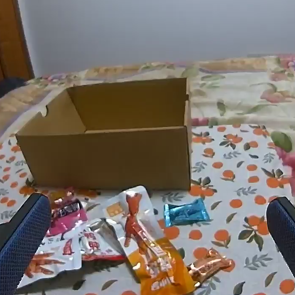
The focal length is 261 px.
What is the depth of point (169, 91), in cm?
59.8
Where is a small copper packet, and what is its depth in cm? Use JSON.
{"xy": [210, 264], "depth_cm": 28.5}
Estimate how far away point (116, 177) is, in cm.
43.4
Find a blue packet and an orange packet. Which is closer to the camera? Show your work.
Blue packet: pixel (186, 211), depth ≈ 36.8 cm
Orange packet: pixel (162, 272), depth ≈ 27.1 cm
Depths: 27.1 < 36.8
Closer to the camera: orange packet
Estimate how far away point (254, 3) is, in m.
1.65
